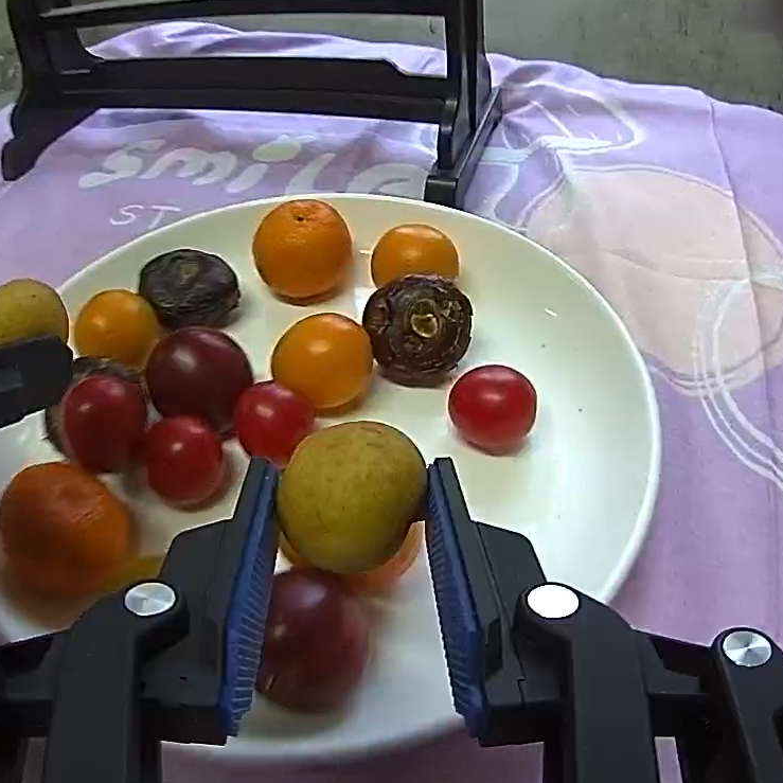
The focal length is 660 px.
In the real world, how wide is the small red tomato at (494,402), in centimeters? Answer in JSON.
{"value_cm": 3.1}
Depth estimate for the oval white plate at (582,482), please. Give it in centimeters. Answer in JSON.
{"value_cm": 20.8}
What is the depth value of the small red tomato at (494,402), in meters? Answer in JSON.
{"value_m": 0.218}
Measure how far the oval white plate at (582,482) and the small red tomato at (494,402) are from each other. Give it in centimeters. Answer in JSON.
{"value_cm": 4.2}
